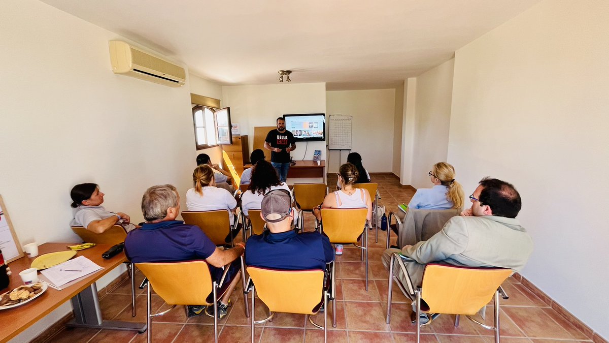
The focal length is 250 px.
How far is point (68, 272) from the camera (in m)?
1.56
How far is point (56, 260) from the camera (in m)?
1.68
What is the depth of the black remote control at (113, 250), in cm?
176.1
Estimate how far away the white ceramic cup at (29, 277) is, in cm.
141.6
